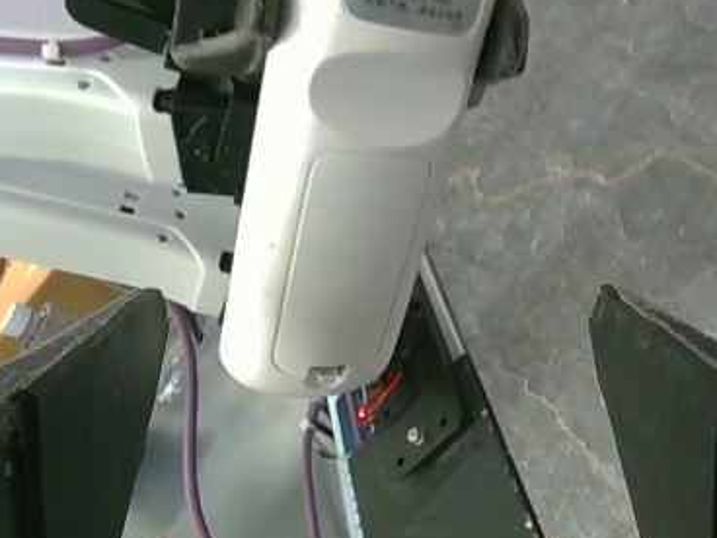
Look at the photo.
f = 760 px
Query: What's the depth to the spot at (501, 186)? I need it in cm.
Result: 53.9 cm
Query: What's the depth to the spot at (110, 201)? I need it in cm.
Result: 43.2 cm
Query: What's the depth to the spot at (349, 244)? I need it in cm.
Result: 16.9 cm
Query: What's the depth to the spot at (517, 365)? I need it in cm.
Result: 45.3 cm
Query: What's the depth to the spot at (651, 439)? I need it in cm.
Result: 11.8 cm
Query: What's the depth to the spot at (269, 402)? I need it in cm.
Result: 65.8 cm
